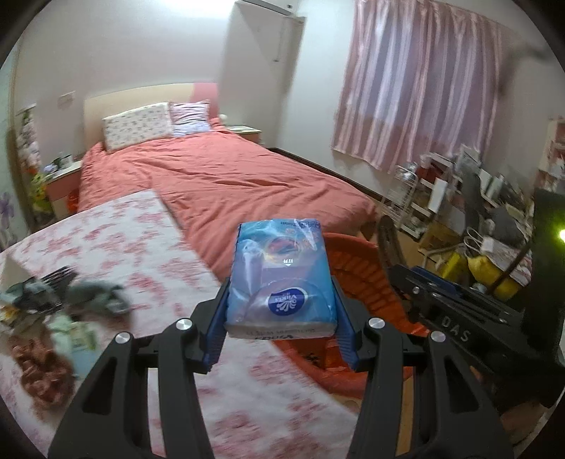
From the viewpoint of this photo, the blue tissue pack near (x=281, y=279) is 10 cm away.
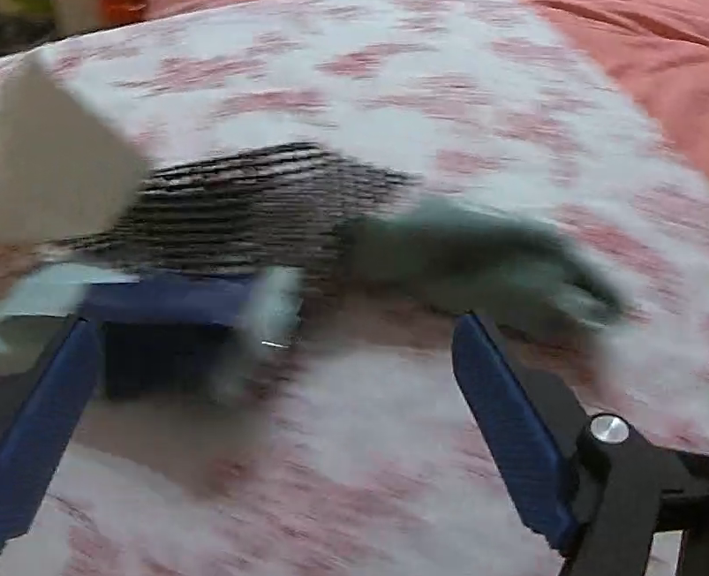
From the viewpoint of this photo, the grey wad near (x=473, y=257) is 17 cm away.
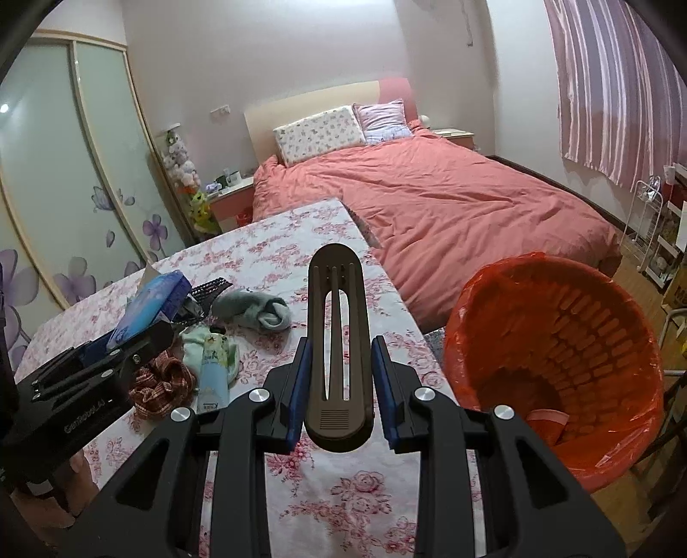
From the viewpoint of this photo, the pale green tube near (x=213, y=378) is 20 cm away.
